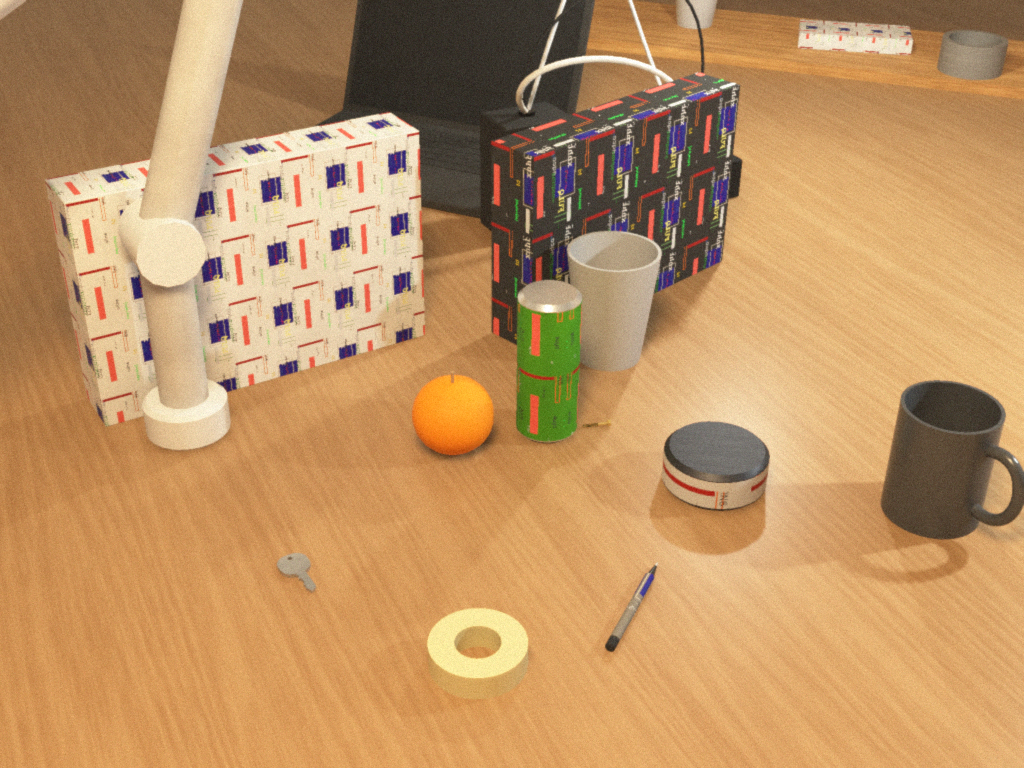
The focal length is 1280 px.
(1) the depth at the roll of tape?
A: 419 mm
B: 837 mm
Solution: B
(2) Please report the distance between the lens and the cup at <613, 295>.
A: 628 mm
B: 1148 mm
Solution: B
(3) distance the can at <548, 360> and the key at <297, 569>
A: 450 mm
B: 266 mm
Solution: B
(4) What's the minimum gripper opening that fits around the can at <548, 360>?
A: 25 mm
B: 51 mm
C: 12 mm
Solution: B
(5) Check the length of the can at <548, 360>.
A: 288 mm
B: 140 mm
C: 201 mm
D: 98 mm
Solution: B
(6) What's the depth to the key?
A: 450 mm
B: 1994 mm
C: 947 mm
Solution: C
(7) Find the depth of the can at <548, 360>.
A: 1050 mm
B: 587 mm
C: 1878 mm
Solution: A
